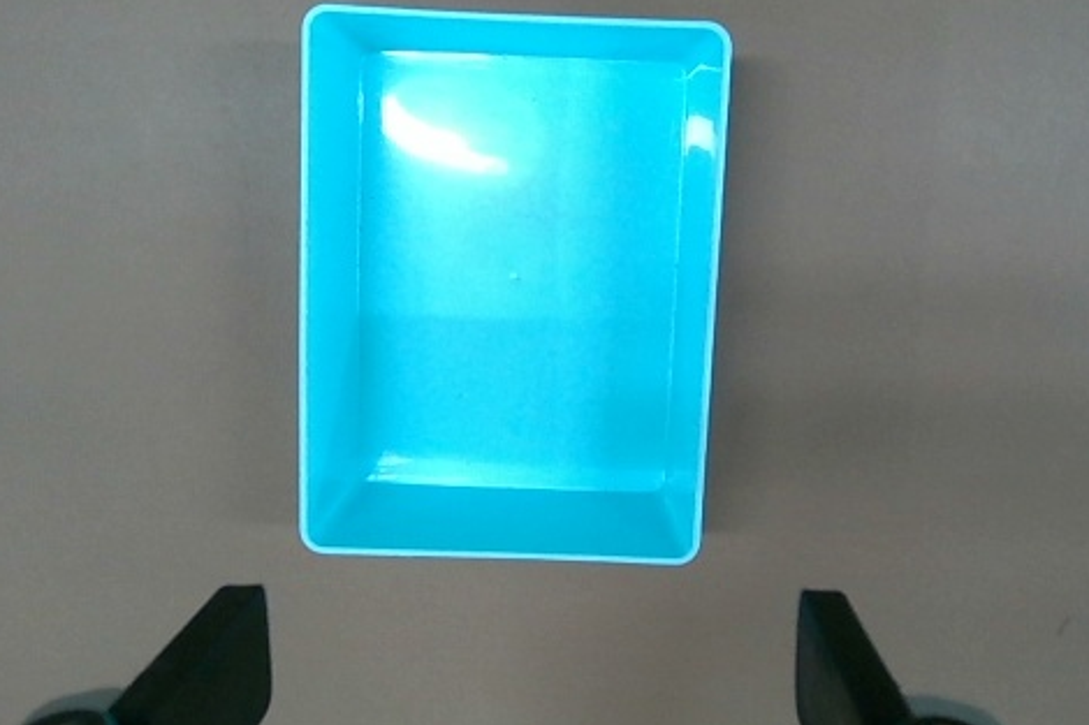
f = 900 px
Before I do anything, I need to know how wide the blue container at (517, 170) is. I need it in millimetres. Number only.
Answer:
247
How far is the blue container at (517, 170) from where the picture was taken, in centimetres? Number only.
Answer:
61.4
